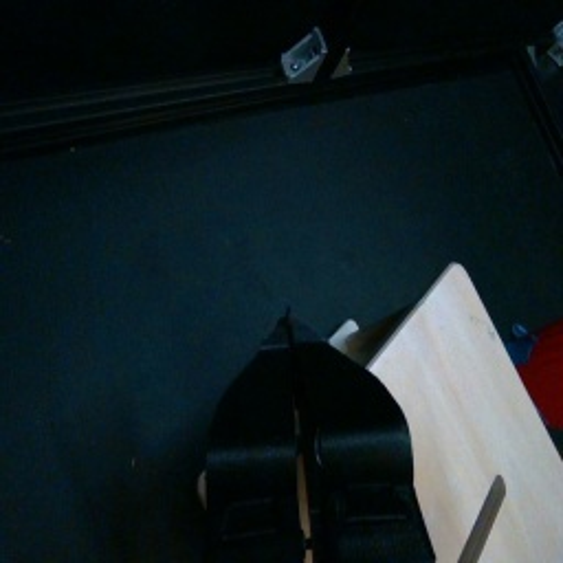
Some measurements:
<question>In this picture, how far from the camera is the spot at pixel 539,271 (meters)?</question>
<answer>Maybe 0.411 m.</answer>
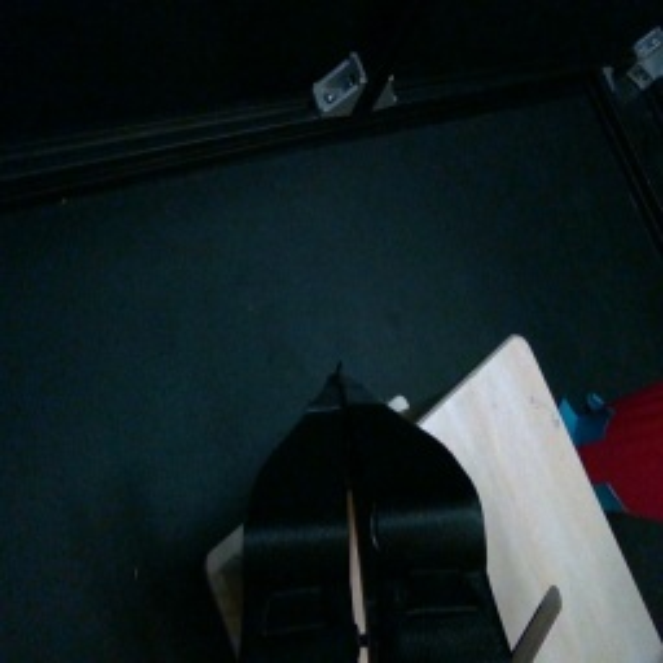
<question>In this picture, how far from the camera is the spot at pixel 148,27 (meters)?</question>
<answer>Maybe 0.190 m.</answer>
